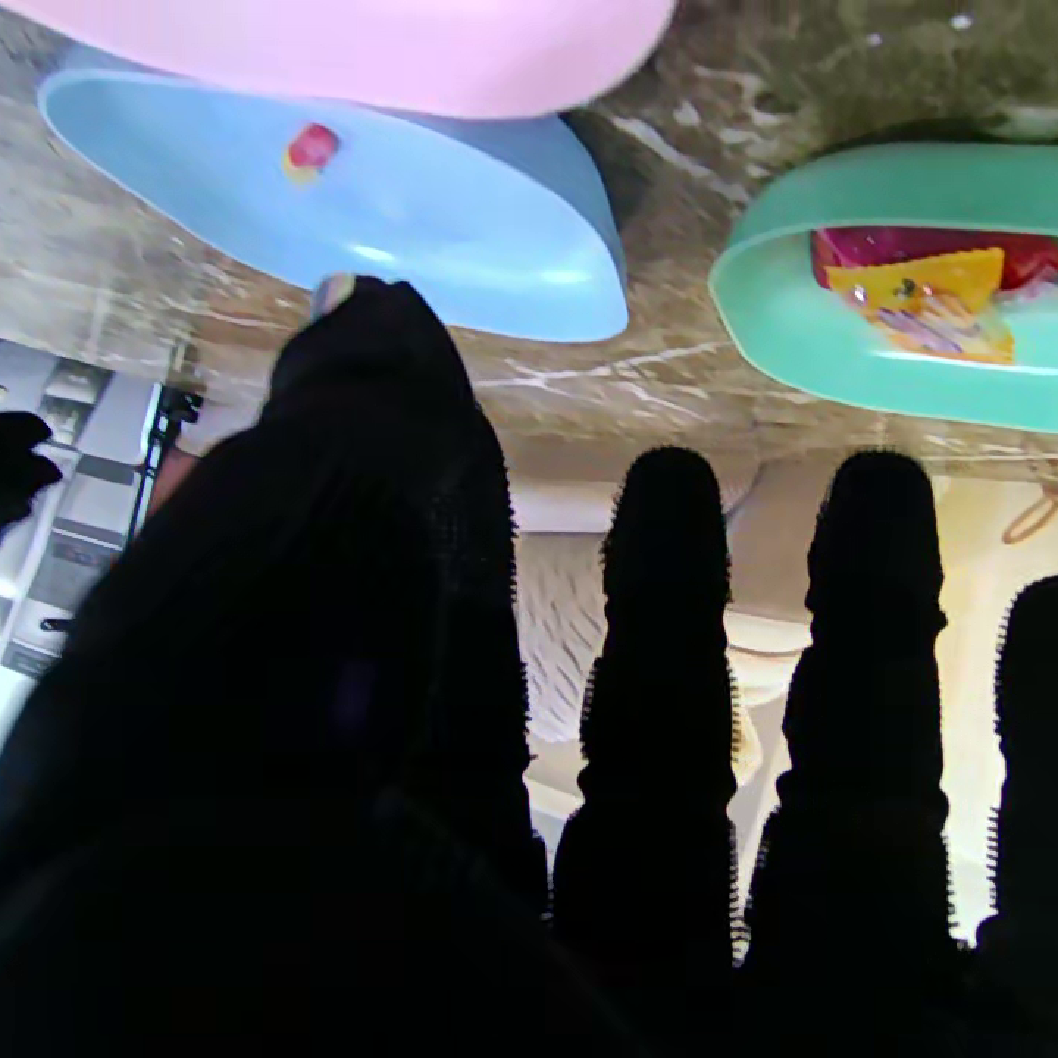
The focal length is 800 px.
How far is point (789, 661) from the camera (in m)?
0.450
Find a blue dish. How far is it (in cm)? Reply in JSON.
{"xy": [457, 207], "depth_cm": 22.1}
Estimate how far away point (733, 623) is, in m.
0.482
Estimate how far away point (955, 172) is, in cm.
14.3
